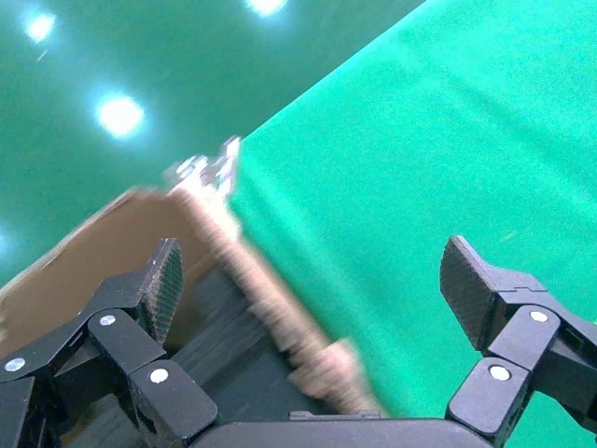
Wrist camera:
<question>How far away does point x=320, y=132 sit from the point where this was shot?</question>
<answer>456 mm</answer>
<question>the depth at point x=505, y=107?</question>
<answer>440 mm</answer>
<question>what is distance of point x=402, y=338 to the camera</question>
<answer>392 mm</answer>
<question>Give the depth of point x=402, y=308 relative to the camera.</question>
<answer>399 mm</answer>
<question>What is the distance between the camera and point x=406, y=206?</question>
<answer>424 mm</answer>
